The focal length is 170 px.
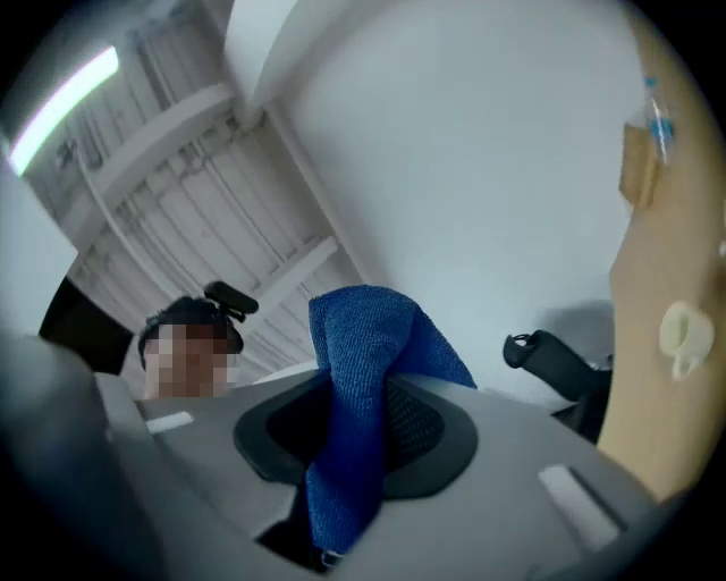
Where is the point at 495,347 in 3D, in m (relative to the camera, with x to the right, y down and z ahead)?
(1.150, 0.530, 1.221)

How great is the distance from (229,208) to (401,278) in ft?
5.53

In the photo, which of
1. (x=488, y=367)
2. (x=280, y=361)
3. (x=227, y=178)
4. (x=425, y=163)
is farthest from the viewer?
(x=280, y=361)

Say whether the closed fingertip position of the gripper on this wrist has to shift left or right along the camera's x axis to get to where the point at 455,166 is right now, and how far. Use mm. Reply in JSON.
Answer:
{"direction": "right", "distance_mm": 399}

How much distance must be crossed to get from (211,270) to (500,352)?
2.70 meters

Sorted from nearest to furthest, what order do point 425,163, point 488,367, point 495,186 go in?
point 495,186 → point 425,163 → point 488,367

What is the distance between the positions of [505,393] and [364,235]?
101.16 inches

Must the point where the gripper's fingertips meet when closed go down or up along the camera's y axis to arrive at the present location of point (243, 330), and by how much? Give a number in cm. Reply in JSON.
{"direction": "down", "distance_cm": 32.7}

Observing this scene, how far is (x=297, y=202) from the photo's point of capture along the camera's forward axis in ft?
5.06

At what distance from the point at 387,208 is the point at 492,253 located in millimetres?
675

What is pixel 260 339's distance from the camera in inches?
67.41

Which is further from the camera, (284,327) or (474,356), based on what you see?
(284,327)

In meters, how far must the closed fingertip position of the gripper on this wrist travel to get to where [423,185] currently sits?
0.91

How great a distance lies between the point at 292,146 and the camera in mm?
1015

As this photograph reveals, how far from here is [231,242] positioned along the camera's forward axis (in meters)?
1.33

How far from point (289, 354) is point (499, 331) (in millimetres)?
2227

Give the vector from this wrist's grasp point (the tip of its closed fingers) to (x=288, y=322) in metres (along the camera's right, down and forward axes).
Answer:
(-0.850, 0.366, 1.764)

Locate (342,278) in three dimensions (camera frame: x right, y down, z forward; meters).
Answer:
(-0.258, -0.102, 2.121)

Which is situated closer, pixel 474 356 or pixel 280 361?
pixel 474 356

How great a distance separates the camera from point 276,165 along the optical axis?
1.28m

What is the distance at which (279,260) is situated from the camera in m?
1.65

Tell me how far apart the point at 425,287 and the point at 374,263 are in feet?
1.80

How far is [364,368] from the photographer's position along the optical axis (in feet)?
0.28

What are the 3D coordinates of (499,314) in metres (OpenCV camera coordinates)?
(0.931, 0.192, 0.973)

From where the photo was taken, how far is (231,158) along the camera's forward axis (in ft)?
3.49

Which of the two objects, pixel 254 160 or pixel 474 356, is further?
pixel 474 356

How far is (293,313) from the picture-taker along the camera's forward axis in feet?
6.15
